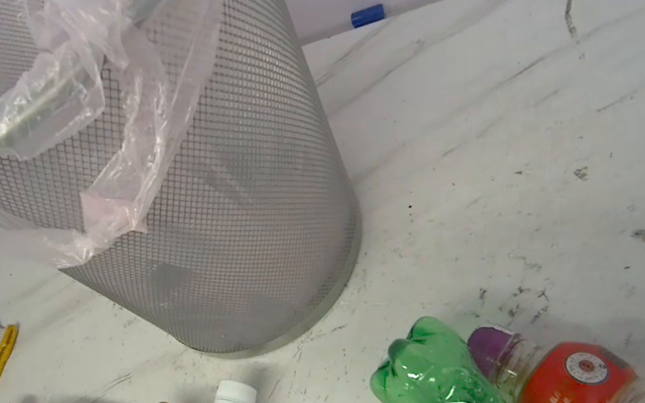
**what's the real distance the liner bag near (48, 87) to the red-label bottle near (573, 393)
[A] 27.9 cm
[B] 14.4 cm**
A

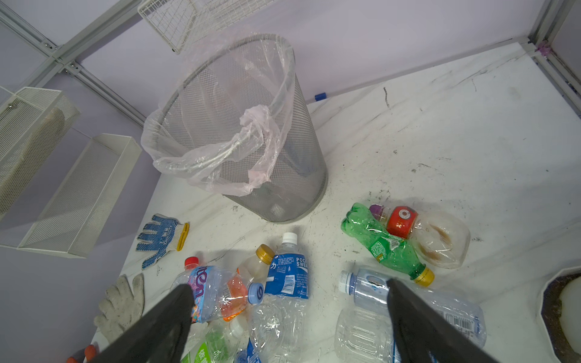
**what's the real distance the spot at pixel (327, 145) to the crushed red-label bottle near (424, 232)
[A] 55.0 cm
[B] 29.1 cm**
B

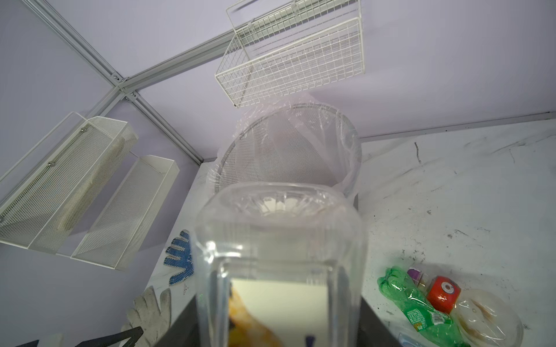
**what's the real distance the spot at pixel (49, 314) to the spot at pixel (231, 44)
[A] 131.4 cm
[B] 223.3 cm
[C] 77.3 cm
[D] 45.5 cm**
C

